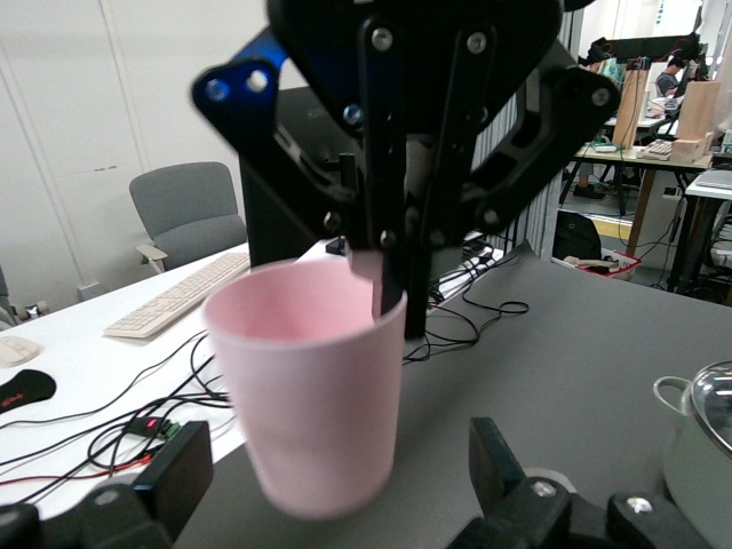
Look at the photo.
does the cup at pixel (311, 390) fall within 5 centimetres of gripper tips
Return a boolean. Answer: true
